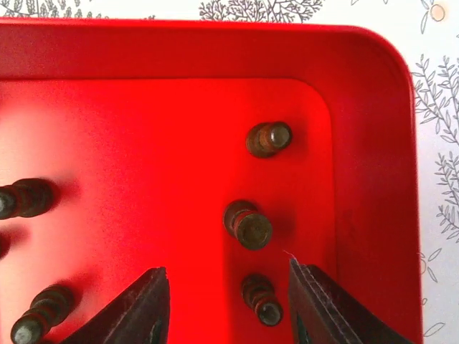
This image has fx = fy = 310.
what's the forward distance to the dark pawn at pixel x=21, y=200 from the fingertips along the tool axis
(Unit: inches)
Around 0.8 in forward.
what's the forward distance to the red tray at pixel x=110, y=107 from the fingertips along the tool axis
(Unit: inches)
Around 2.3 in forward.
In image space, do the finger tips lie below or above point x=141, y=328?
The finger tips appear above point x=141, y=328 in the photo.
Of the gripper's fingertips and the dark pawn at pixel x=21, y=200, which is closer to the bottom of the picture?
The gripper's fingertips are closer to the bottom edge than the dark pawn at pixel x=21, y=200.
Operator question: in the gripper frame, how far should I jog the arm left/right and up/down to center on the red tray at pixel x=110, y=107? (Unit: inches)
The sideways and vertical offset from the gripper's axis to the red tray at pixel x=110, y=107 is 2.2 in left and 1.6 in up.
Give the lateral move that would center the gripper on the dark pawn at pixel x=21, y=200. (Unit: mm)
77 mm left, roughly.
